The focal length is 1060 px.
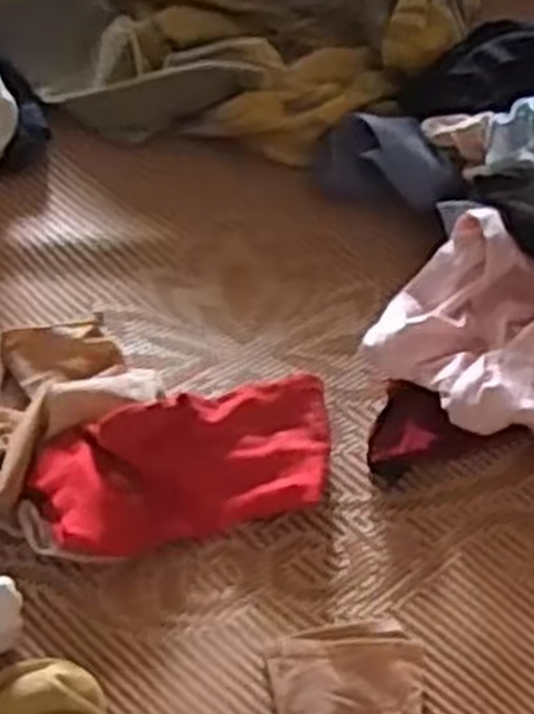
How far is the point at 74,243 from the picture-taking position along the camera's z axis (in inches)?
28.74

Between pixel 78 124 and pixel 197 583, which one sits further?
pixel 78 124

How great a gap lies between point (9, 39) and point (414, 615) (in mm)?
523

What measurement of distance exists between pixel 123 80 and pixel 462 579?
42.2 cm

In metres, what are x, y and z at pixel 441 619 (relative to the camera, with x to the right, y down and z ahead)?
(0.095, 0.143, 0.564)

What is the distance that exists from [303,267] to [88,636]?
0.28 meters

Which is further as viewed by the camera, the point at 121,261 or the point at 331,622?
the point at 121,261

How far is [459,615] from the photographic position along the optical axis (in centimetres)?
56.7

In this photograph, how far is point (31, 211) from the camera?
2.454 ft

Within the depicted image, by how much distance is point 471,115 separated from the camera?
27.95 inches

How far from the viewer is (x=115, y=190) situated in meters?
0.76

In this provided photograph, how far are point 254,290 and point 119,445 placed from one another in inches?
6.39

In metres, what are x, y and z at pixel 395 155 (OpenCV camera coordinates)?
(0.086, -0.133, 0.705)

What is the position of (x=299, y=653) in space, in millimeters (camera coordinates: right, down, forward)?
(17, 156, 549)

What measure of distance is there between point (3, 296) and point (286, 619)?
288 mm

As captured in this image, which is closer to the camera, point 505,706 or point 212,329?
point 505,706

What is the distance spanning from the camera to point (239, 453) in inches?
23.80

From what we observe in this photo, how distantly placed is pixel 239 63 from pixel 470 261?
0.728ft

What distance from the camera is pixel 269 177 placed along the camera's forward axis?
2.442 feet

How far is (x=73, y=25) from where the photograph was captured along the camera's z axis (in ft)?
2.71

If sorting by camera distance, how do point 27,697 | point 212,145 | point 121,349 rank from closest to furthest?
point 27,697, point 121,349, point 212,145

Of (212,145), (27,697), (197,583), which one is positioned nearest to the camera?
(27,697)

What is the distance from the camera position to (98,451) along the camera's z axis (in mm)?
601
